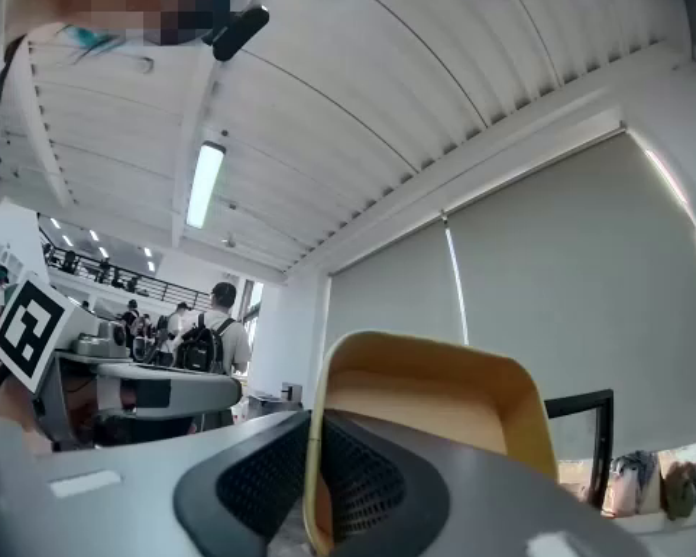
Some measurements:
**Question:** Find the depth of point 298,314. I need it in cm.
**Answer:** ~302.3 centimetres.

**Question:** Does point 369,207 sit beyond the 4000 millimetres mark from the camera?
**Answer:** No.

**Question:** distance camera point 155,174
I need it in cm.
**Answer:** ~169.7 centimetres.

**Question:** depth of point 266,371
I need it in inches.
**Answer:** ~128.7 inches.

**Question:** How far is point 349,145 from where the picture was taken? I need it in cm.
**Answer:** ~170.2 centimetres.

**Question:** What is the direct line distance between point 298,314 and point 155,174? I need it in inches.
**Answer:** ~97.6 inches.

